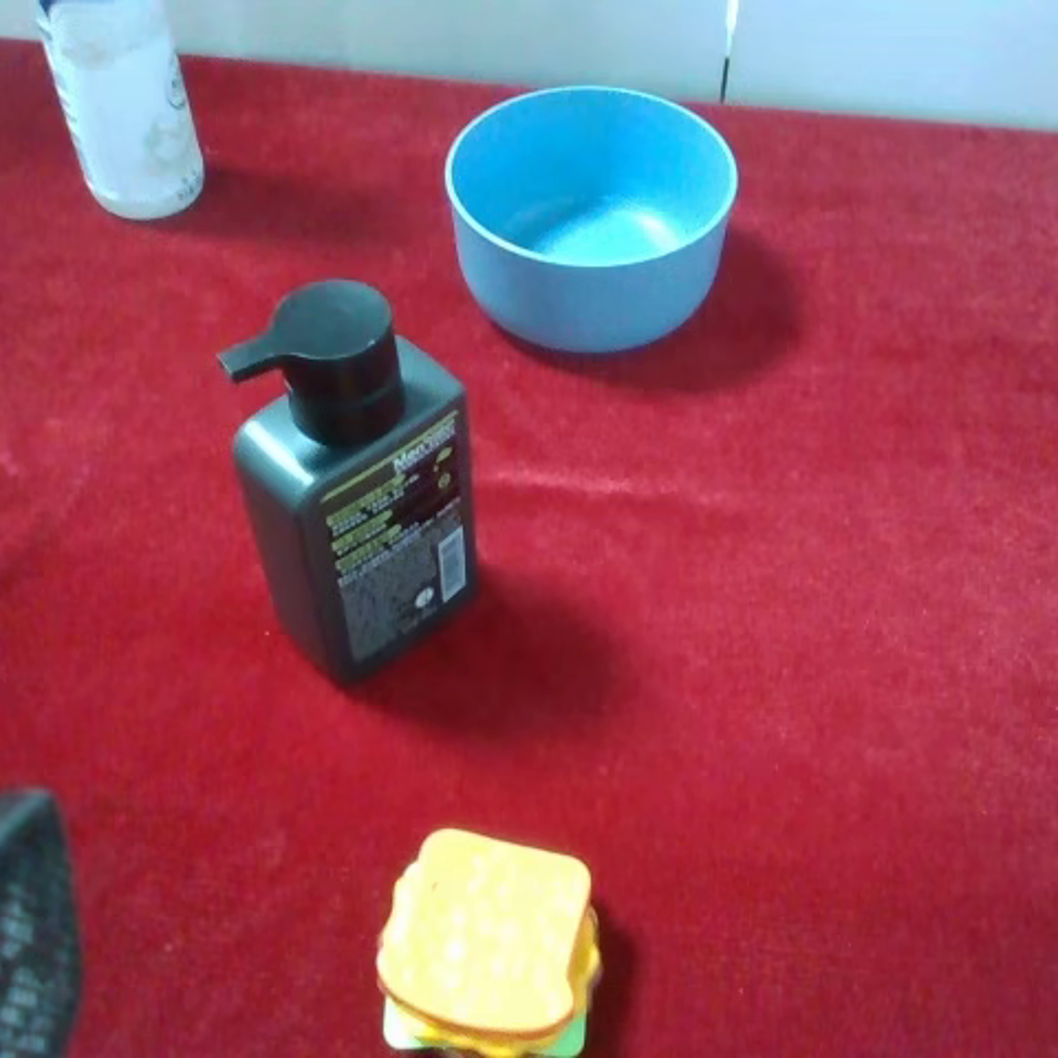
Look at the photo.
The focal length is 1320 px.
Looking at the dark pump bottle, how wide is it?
The dark pump bottle is roughly 67mm across.
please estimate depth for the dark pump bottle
The camera is separated from the dark pump bottle by 362mm.
